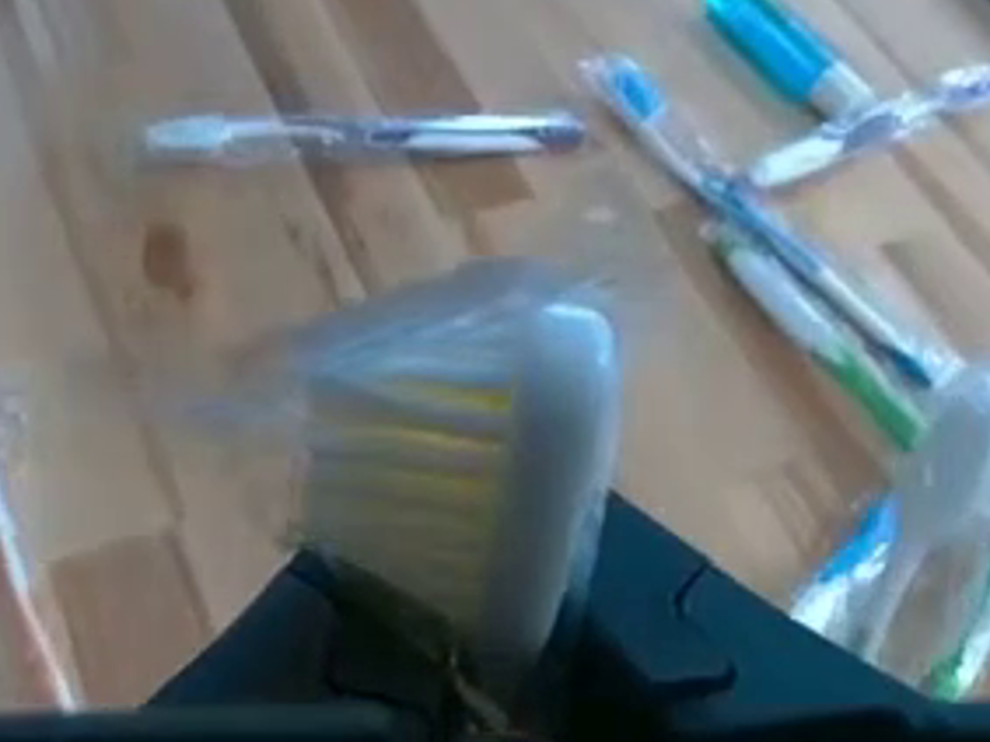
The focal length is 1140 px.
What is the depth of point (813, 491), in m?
0.400
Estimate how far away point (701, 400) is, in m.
0.416
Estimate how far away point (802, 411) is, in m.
0.420
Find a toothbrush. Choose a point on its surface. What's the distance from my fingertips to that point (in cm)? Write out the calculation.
Where the fingertips would meet: pixel (475, 459), depth ≈ 10.9 cm
Toothbrush: pixel (239, 141), depth ≈ 45.4 cm
Ahead = object depth - fingertip depth = 45.4 - 10.9 = 34.5 cm
Right of the fingertips ≈ -6.1 cm
Down from the fingertips ≈ -6.8 cm
Total distance = √(ahead² + right² + down²) = √(34.5² + (-6.1)² + (-6.8)²) = 35.7 cm
